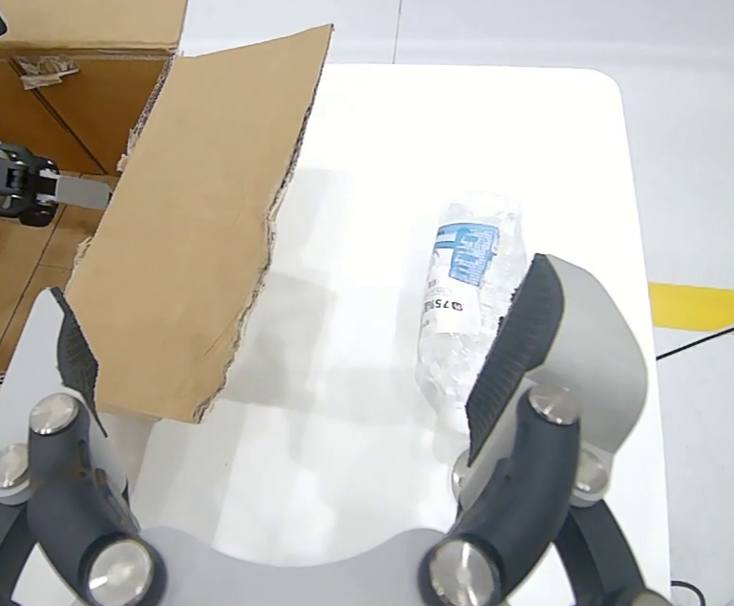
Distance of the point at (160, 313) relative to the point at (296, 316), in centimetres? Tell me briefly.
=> The point at (160, 313) lies at a distance from the point at (296, 316) of about 17.4 centimetres.
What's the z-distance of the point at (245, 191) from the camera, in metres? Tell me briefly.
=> The point at (245, 191) lies at roughly 0.231 metres from the camera.
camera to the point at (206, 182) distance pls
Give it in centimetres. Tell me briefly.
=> The estimated depth of the point at (206, 182) from the camera is 24.1 centimetres.
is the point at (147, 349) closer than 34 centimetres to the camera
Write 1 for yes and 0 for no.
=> 1
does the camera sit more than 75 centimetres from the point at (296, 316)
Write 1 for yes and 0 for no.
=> 0
